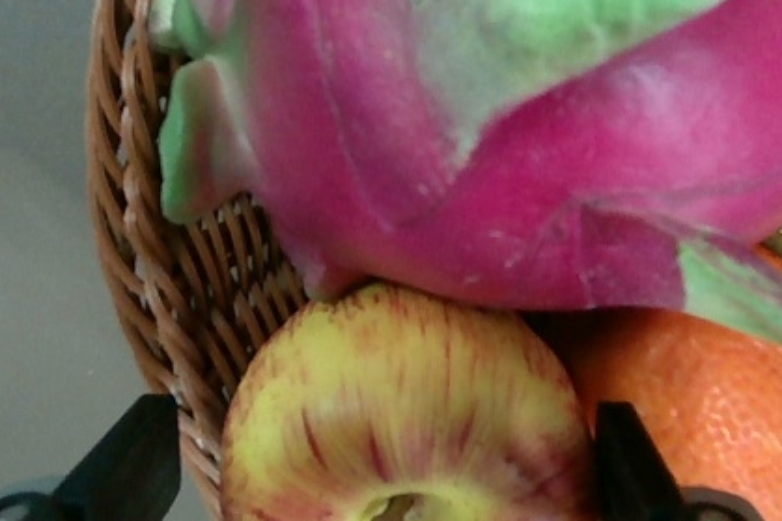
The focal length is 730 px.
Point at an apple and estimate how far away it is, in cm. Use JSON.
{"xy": [409, 465], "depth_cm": 11.8}
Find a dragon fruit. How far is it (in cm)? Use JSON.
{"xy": [558, 12], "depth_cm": 7.4}
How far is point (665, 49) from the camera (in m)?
0.085
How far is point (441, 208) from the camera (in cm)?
9.8
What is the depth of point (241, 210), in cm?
17.0
